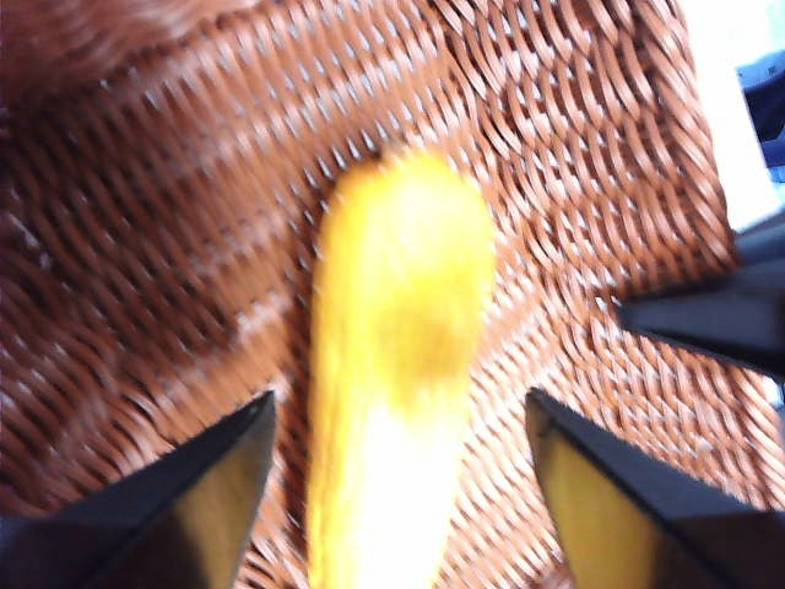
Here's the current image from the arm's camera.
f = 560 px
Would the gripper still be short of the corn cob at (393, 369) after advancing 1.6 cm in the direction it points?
yes
